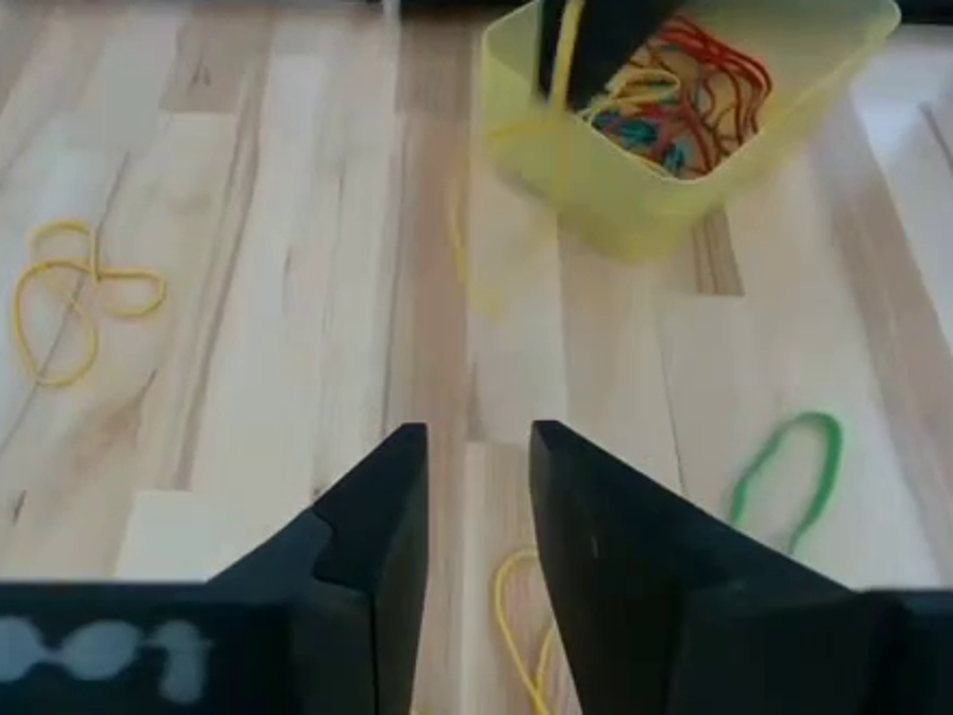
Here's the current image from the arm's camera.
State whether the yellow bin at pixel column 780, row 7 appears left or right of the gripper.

right

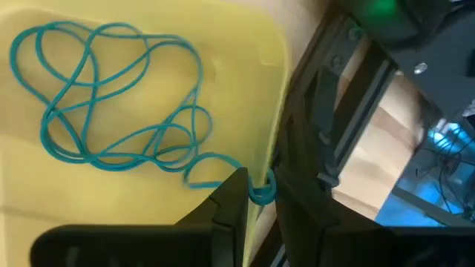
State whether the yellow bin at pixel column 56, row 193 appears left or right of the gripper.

left

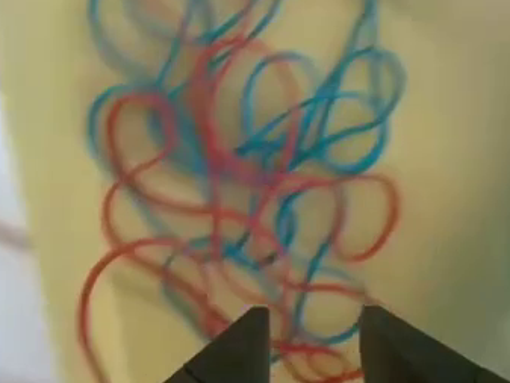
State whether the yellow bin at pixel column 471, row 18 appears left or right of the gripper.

right

